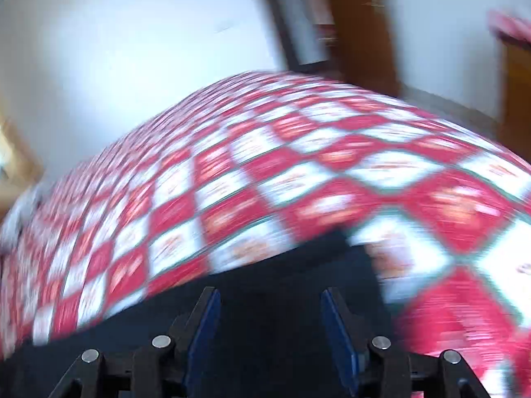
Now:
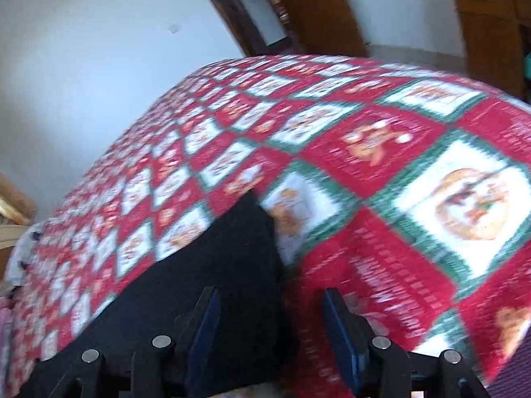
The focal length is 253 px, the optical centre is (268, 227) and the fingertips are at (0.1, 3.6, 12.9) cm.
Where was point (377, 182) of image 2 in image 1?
[466, 243]
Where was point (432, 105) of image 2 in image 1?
[501, 182]
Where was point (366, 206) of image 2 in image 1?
[463, 263]
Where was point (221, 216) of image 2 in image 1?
[308, 240]
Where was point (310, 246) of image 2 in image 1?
[416, 289]
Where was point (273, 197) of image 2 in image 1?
[369, 234]
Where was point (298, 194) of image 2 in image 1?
[400, 239]
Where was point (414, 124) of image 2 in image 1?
[489, 197]
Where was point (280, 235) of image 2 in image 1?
[379, 273]
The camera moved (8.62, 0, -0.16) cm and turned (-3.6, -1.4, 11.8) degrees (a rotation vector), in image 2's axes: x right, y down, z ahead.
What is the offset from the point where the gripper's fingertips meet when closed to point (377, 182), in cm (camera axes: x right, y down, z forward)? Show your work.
Same point in image 1: (466, 243)
Lens distortion: too large to triangulate
Estimated depth ≈ 14.6 cm
Right of the camera ≈ 6.8 cm
Down from the camera ≈ -2.8 cm
From the fingertips = (right, down, depth) - fingertips = (6.8, -2.8, 14.6) - (0.1, 3.6, 12.9) = (6.7, -6.4, 1.7) cm
Would the fingertips close on that exact spot? no
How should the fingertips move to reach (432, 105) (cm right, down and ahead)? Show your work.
Same point in image 1: (501, 182)
Lens distortion: too large to triangulate
Estimated depth ≈ 16.1 cm
Right of the camera ≈ 13.8 cm
Down from the camera ≈ -10.3 cm
From the fingertips = (right, down, depth) - fingertips = (13.8, -10.3, 16.1) - (0.1, 3.6, 12.9) = (13.7, -13.9, 3.2) cm
Would the fingertips close on that exact spot? no
